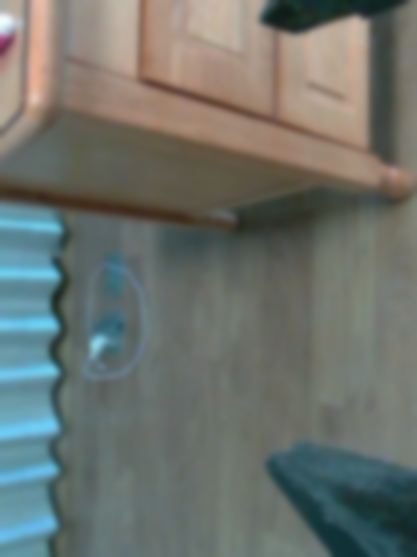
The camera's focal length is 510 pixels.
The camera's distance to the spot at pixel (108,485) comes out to 1.30m.
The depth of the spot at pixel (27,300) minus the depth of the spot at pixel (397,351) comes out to 0.83m.
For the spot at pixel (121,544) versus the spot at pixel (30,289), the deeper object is the spot at pixel (30,289).
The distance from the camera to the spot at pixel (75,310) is 1.54m.
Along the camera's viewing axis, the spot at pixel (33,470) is 1.46m out.
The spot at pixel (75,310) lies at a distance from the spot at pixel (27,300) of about 0.15m.
